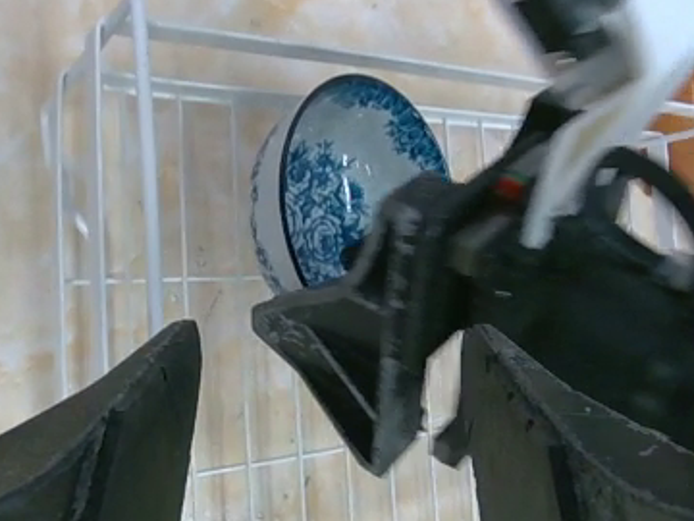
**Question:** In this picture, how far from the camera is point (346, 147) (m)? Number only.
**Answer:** 0.323

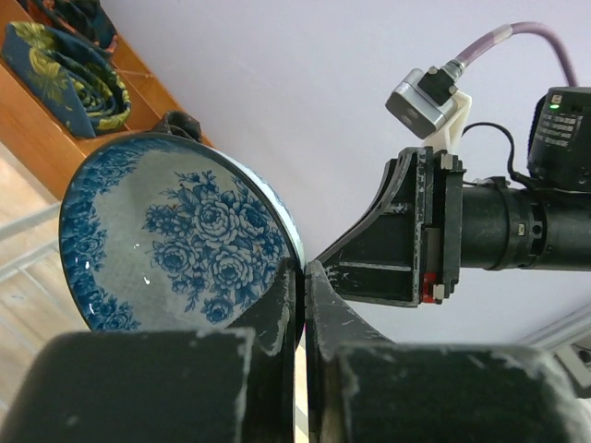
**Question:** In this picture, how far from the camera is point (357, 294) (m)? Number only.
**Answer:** 0.238

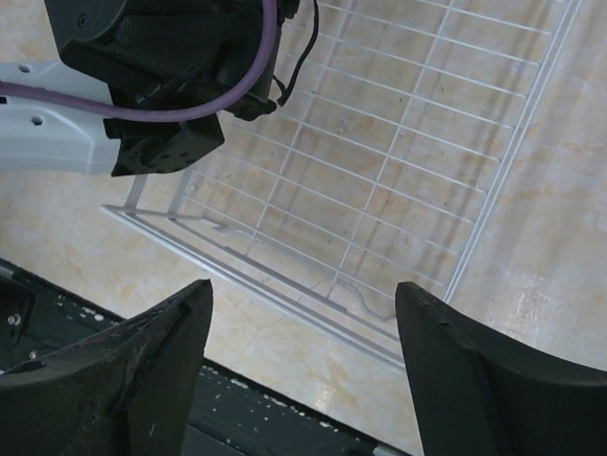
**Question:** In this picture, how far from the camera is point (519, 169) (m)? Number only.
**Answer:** 0.347

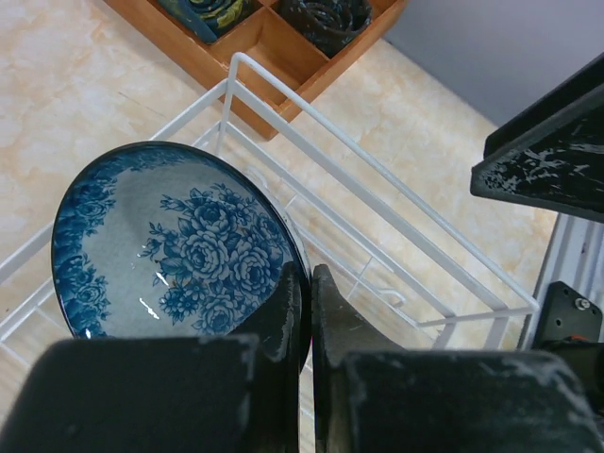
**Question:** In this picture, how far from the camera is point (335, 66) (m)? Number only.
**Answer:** 0.373

